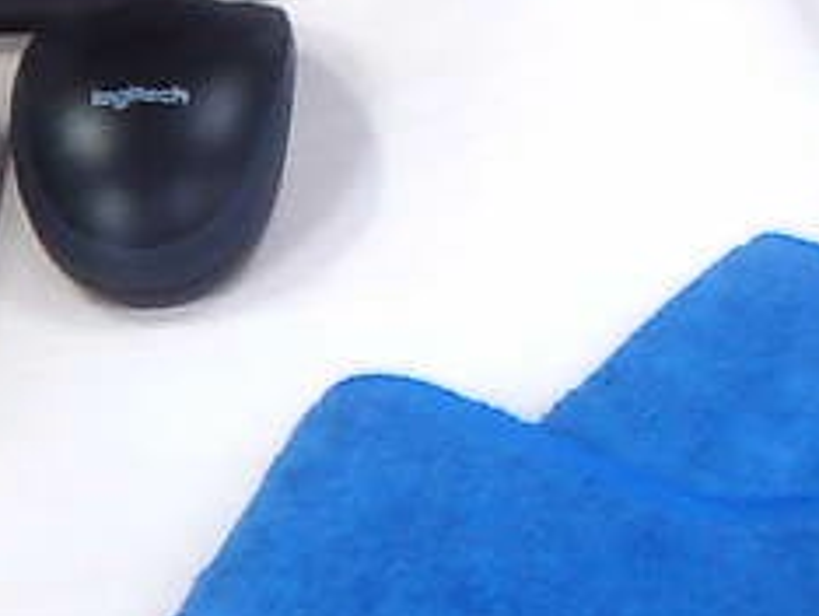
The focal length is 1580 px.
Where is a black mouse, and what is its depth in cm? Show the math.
Position in the image: (148, 103)
Edges: (12, 145), (285, 145)
Apparent size = 285 − 12 = 273 px
Real size ≈ 5.7 cm
Depth = focal length × real size ÷ apparent size = 1580 × 5.7 ÷ 273 = 33.0 cm
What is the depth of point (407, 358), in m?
0.32
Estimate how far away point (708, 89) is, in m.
0.39
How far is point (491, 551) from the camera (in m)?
0.24
